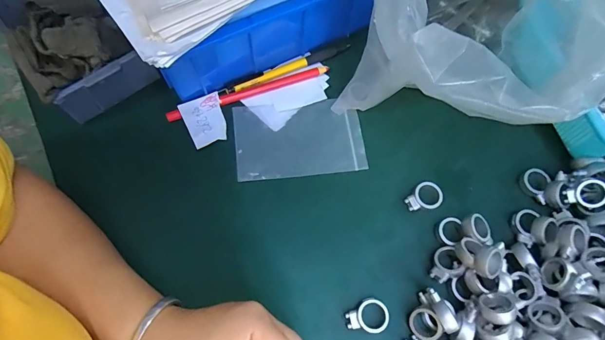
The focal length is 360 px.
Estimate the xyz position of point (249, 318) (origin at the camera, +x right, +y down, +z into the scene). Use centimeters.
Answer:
(-3.4, 9.5, 23.2)

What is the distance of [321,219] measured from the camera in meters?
0.342

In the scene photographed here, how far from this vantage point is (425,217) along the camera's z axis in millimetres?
338

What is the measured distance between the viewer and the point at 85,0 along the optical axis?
398 mm

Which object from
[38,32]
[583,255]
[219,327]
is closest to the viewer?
[219,327]

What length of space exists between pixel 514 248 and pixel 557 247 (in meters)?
0.032

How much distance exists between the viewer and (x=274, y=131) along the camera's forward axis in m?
0.366

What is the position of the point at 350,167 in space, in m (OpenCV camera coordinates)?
(0.046, -0.003, 0.353)

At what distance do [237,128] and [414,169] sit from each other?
179mm

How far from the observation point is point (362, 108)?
0.366 m

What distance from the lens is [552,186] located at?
0.339m

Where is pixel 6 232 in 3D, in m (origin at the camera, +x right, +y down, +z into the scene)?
(-0.196, 0.041, 0.241)

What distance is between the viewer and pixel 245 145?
14.07 inches

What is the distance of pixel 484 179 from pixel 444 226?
2.69 inches

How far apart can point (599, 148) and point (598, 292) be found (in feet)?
0.429

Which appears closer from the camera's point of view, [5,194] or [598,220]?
[5,194]

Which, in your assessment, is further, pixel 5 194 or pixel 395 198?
pixel 395 198

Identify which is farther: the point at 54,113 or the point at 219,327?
the point at 54,113

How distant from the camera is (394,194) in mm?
347

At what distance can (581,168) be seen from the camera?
339 mm

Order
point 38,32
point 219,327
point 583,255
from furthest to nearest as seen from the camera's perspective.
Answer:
point 38,32 > point 583,255 > point 219,327

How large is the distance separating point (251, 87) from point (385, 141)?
14.7 cm

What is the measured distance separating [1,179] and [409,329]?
315mm
